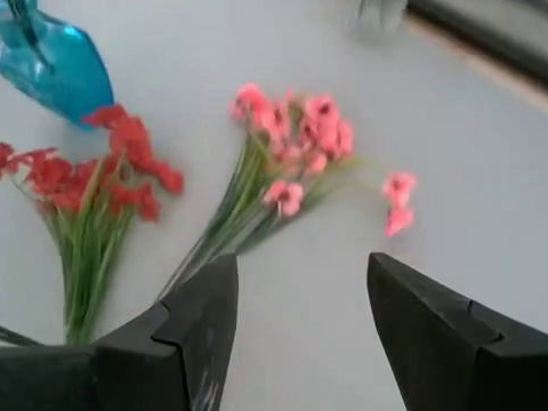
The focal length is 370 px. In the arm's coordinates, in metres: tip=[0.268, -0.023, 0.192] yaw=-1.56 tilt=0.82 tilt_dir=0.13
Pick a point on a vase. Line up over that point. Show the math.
Vase: pixel (43, 56)
Where the gripper would land: (313, 342)
Gap right in the image ≈ -0.209 m
Gap up in the image ≈ 0.214 m
Image right, in the arm's axes = (cos(yaw), sin(yaw)) = (cos(-1.56), sin(-1.56)) = (0.011, -1.000)
Image up, in the arm's axes = (-sin(yaw), cos(yaw)) = (1.000, 0.011)
Move = gap right * image right + gap up * image up = -0.209 * (0.011, -1.000) + 0.214 * (1.000, 0.011) = (0.212, 0.211) m
New position = tip + move = (0.268, -0.023) + (0.212, 0.211) = (0.480, 0.188) m
Length of the move = sqrt(0.212^2 + 0.211^2) = 0.299 m
Lined up already (within 0.02 m)? 0.299 >= 0.02, so no
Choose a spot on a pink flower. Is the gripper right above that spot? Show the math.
Pink flower: pixel (284, 193)
Where the gripper would land: (313, 342)
Gap right in the image ≈ -0.019 m
Gap up in the image ≈ 0.121 m
Image right, in the arm's axes = (cos(yaw), sin(yaw)) = (cos(-1.56), sin(-1.56)) = (0.011, -1.000)
Image up, in the arm's axes = (-sin(yaw), cos(yaw)) = (1.000, 0.011)
Move = gap right * image right + gap up * image up = -0.019 * (0.011, -1.000) + 0.121 * (1.000, 0.011) = (0.121, 0.020) m
New position = tip + move = (0.268, -0.023) + (0.121, 0.020) = (0.389, -0.003) m
Length of the move = sqrt(0.121^2 + 0.020^2) = 0.123 m
Lined up (within 0.02 m)? 0.123 >= 0.02, so no
